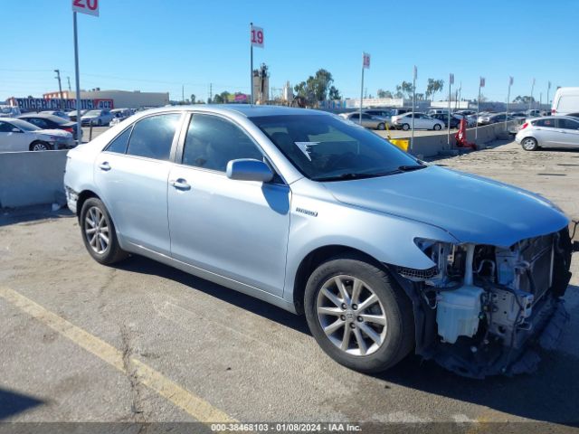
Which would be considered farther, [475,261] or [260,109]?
[260,109]

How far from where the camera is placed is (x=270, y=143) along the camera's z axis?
3908 mm

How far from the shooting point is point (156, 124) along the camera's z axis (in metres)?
4.91

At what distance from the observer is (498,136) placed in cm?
3183

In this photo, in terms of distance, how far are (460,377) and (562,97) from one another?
2741 cm

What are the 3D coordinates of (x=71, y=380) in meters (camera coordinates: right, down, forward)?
(-1.38, 1.03, 3.31)

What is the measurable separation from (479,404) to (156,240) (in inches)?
115

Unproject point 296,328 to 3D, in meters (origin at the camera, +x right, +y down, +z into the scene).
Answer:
(0.05, 0.87, 4.09)

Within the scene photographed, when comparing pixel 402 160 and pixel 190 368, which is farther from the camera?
pixel 402 160

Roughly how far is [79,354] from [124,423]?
948 millimetres

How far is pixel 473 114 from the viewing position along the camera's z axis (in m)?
59.0

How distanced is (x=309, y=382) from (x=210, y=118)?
2327 mm

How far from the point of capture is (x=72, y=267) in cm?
556

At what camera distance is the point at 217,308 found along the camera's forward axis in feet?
14.5

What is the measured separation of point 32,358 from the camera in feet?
11.7

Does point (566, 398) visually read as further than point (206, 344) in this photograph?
No

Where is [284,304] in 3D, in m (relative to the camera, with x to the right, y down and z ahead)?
(-0.04, 0.62, 3.74)

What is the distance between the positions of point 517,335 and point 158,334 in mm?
2512

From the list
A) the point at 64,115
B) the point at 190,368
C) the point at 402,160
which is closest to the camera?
the point at 190,368

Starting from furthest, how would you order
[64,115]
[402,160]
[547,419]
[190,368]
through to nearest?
[64,115], [402,160], [190,368], [547,419]

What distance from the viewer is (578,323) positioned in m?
4.21

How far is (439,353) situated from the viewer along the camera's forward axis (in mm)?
3195

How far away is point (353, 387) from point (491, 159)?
671 inches
